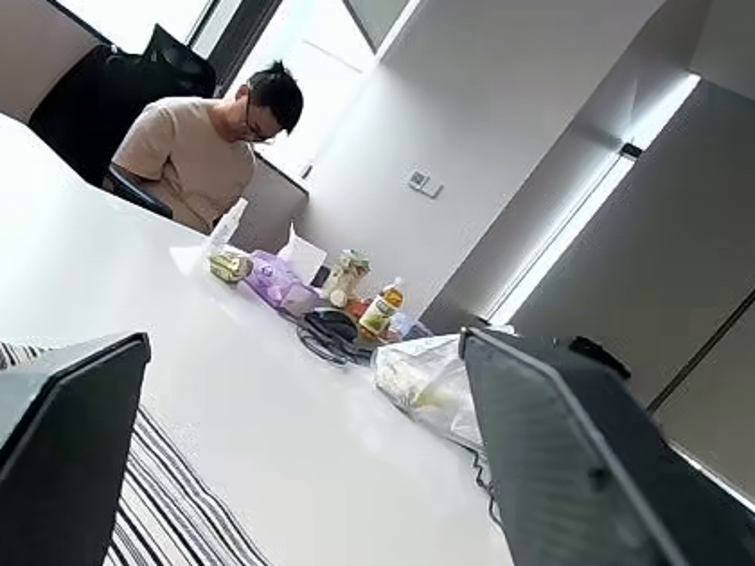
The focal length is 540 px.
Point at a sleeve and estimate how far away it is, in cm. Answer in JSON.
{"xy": [144, 151], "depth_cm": 163.7}
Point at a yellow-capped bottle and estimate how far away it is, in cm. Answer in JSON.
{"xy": [389, 300], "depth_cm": 120.8}
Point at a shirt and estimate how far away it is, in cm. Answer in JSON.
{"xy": [196, 171], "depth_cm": 172.2}
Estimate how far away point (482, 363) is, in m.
0.096
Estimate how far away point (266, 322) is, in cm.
83.7
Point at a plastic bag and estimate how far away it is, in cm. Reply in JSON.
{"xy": [419, 376], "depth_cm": 91.4}
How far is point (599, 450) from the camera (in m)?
0.063
